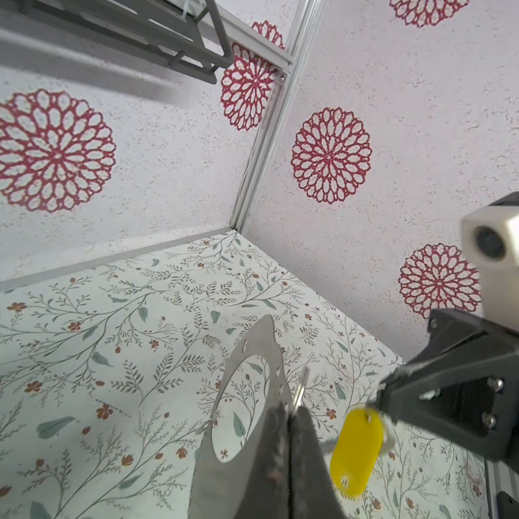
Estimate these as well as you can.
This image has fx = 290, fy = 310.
What's the minimum gripper opening that fits around the yellow tag? Give it in cm. Round it. Leave out the unit. -> 2
Work out how far the yellow tag is from the camera's viewpoint. Give it in cm. Round it. Leave out the unit. -> 16
